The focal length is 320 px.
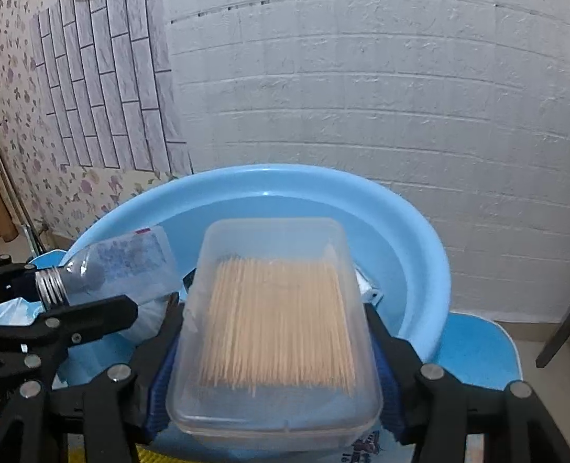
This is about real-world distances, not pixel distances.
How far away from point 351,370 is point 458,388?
0.034m

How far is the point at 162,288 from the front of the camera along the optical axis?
168 millimetres

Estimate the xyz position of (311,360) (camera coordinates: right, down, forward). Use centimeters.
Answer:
(0.9, 4.1, 9.5)

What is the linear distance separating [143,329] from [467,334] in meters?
0.241

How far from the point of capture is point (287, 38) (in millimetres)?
548

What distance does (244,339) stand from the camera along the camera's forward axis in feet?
0.331

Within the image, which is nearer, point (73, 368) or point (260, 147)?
point (73, 368)

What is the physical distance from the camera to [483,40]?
0.422 m

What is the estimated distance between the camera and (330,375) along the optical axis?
91 millimetres

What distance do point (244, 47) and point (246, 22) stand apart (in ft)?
0.186

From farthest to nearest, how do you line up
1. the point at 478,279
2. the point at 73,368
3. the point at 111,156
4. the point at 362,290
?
the point at 111,156 → the point at 478,279 → the point at 362,290 → the point at 73,368

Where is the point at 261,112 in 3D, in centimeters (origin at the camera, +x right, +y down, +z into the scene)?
(-5.1, -25.7, 65.9)

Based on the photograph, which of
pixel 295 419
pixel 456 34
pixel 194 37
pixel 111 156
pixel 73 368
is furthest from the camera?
pixel 111 156

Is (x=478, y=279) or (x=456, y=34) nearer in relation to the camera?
(x=456, y=34)

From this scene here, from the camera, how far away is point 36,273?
0.440ft

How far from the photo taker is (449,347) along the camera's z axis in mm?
220

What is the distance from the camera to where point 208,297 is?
0.116m

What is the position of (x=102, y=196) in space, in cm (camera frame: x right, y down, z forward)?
(-65.0, -12.4, 101.0)

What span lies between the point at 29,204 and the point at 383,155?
167.4cm

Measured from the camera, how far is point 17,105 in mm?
913

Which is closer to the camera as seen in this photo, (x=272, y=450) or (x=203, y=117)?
(x=272, y=450)

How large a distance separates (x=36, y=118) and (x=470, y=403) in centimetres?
139.9

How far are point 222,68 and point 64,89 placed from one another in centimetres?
62.2
